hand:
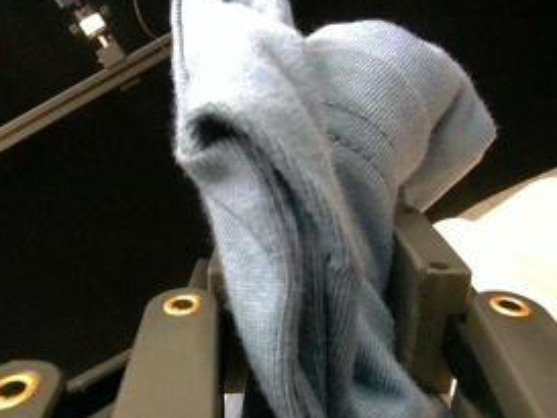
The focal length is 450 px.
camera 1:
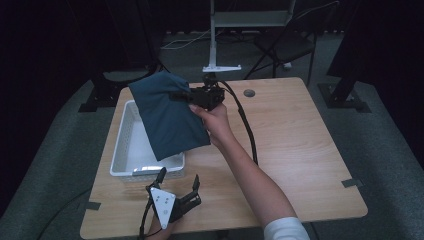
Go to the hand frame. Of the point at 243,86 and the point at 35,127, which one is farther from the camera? the point at 35,127
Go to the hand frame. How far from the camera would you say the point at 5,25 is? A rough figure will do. 0.86 m
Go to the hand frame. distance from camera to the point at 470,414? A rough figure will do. 0.07 m
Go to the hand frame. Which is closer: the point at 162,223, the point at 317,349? the point at 317,349
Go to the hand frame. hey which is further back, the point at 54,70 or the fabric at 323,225 the point at 54,70
